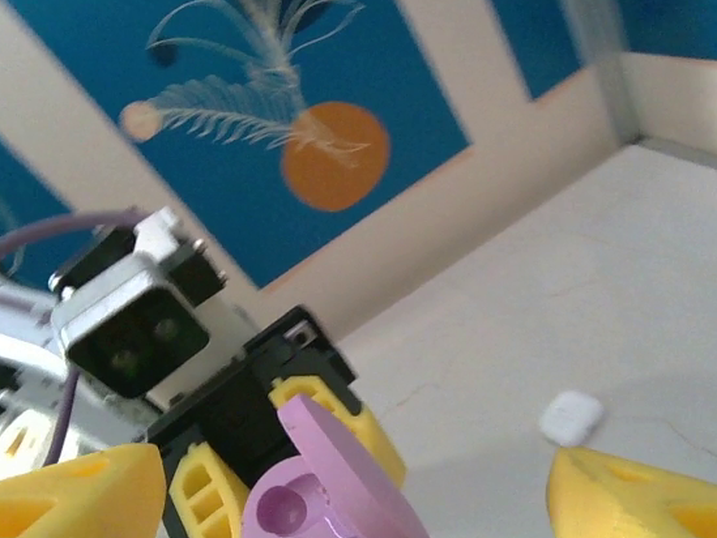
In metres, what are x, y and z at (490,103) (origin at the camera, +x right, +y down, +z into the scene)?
(0.201, -0.252, 0.790)

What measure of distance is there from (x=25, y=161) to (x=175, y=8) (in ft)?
0.94

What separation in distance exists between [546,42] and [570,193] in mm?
227

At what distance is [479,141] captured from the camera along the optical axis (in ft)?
2.67

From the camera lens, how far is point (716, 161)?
2.290 feet

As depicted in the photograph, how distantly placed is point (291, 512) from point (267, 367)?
0.204ft

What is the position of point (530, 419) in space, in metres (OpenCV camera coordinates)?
(0.184, 0.161, 0.545)

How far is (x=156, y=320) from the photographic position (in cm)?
17.7

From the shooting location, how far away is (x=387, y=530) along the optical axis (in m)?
0.11

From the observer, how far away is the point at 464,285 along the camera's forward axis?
77.6 cm

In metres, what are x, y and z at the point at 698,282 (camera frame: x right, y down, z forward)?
(0.371, 0.015, 0.562)

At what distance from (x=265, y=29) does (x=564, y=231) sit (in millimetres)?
499

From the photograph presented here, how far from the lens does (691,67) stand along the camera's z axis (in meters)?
0.67

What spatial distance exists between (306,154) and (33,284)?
45.1 cm

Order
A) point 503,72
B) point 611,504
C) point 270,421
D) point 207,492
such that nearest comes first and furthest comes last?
point 611,504
point 207,492
point 270,421
point 503,72

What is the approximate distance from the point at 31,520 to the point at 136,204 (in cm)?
73.4

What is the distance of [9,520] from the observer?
69 millimetres

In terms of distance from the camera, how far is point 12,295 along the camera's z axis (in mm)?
397

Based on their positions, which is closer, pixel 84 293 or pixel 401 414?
pixel 84 293

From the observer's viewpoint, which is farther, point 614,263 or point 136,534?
point 614,263

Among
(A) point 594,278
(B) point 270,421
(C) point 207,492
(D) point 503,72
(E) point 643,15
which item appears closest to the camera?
(C) point 207,492

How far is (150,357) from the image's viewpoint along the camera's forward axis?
18.3 cm

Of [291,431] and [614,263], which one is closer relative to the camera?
[291,431]
